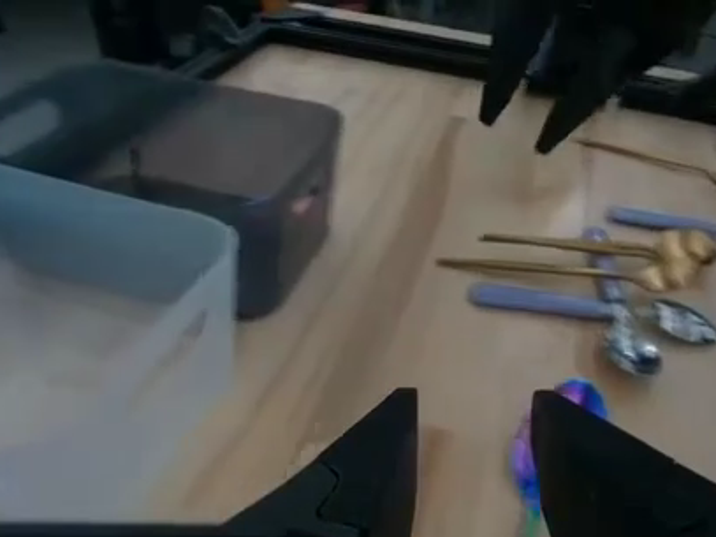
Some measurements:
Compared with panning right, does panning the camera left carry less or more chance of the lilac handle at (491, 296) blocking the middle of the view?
less

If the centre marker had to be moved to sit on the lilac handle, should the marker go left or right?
right

